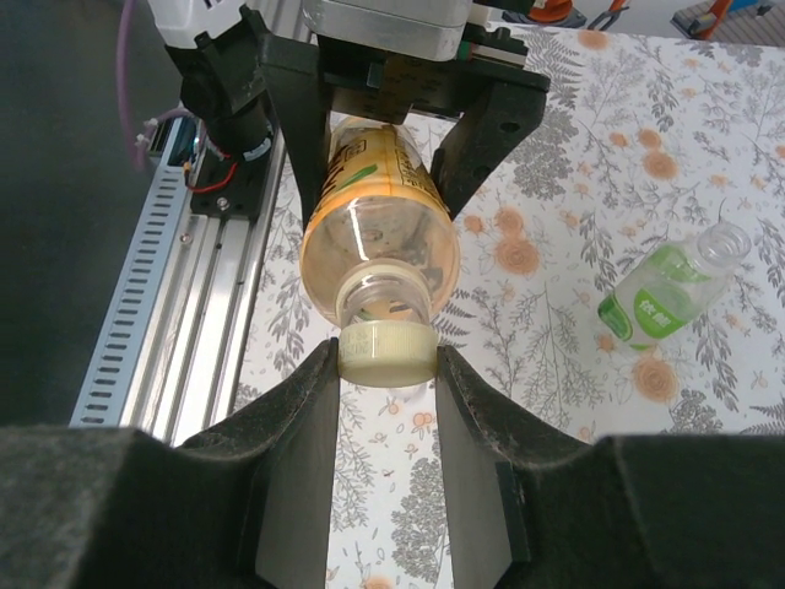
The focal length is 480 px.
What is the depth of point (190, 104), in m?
0.446
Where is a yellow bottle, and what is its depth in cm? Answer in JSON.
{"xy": [380, 257], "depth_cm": 16.4}
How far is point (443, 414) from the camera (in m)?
0.128
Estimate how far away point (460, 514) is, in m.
0.097
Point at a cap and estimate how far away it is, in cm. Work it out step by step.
Location: (390, 355)
Opposite edges: (339, 354), (436, 354)
Apparent size = 436 - 339 = 97 px
Actual size: about 2.8 cm
Depth = focal length * actual size / apparent size = 480 * 2.8 / 97 = 13.9 cm
